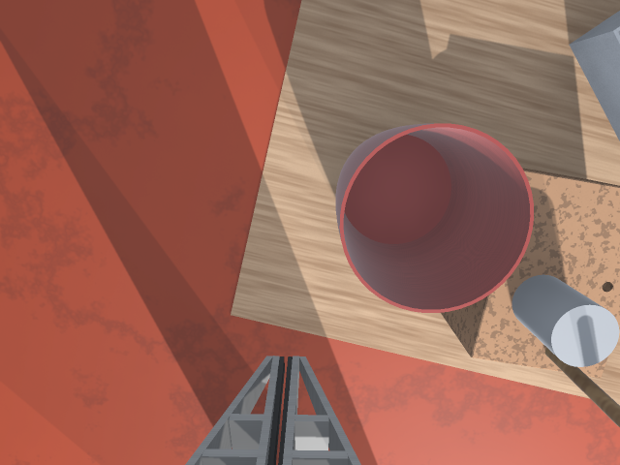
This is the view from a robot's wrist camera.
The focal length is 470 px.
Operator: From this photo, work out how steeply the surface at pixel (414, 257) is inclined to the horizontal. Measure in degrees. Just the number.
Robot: 86
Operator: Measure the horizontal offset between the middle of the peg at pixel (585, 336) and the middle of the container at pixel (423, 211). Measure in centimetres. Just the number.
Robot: 7
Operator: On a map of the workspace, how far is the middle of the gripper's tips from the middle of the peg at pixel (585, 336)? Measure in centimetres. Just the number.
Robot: 11
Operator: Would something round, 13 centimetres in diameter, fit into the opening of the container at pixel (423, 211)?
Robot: no
